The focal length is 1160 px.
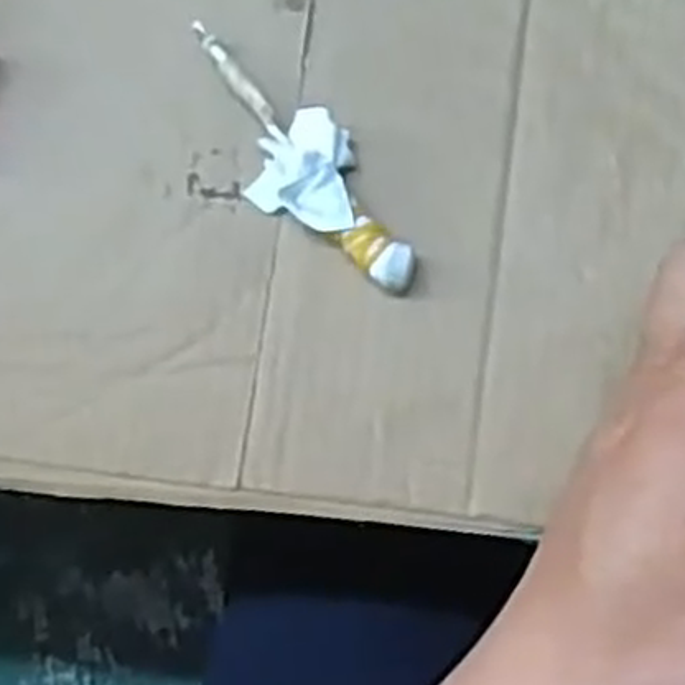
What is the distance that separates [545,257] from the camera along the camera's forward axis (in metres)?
0.364

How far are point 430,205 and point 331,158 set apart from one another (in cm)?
3.5

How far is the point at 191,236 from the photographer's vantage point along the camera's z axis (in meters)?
0.378

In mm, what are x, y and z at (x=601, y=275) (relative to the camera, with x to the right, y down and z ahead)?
(81, -21, 360)

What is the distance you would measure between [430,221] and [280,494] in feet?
0.323

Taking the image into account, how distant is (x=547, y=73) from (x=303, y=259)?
100 mm

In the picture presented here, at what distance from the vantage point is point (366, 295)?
36.9cm

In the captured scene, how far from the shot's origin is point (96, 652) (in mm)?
1096

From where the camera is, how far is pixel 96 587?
3.606ft

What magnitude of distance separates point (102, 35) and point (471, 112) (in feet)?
0.408

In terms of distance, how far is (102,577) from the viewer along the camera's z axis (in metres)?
1.097

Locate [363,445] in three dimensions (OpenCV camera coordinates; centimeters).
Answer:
(0.7, 3.2, 36.0)

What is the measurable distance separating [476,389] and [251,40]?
0.446 ft

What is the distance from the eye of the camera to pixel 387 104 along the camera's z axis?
0.379m

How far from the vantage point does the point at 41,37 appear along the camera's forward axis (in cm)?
39.3

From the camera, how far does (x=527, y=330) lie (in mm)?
360

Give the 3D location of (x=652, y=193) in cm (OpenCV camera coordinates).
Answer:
(9.8, -4.7, 36.3)

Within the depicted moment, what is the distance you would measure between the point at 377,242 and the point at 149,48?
10.2 centimetres
